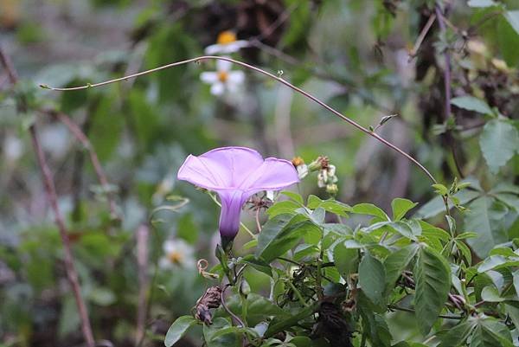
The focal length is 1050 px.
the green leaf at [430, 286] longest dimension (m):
0.04
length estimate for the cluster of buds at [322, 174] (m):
0.03
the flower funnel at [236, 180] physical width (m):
0.05
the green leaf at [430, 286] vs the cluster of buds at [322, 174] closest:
green leaf
